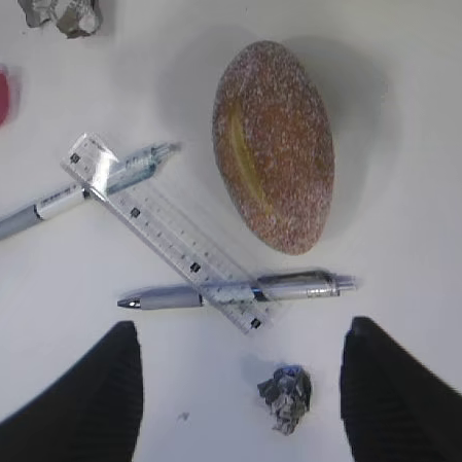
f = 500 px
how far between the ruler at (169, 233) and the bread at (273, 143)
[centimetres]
My estimate is 9.8 cm.
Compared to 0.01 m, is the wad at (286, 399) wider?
yes
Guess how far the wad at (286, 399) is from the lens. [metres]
It's roughly 0.293 m from the lens.
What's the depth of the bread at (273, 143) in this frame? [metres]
That's 0.248 m.
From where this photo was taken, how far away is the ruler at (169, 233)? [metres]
It's roughly 0.310 m from the lens.
